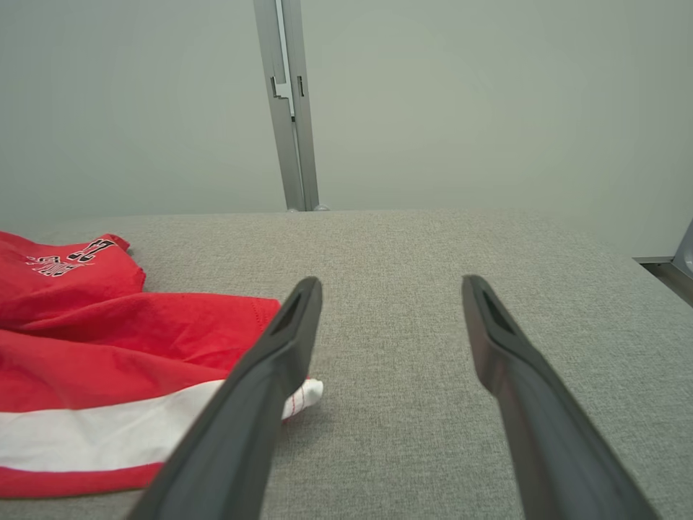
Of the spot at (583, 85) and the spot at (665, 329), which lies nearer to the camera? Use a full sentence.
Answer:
Of the spot at (583, 85) and the spot at (665, 329), nearest the camera position is the spot at (665, 329).
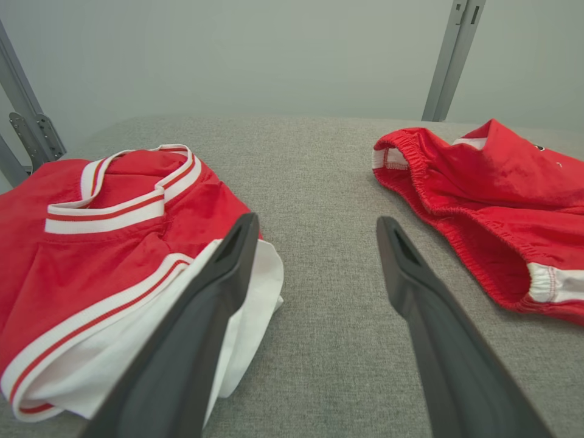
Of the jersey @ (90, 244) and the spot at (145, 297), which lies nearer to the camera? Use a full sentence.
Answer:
Of the jersey @ (90, 244) and the spot at (145, 297), nearest the camera position is the spot at (145, 297).
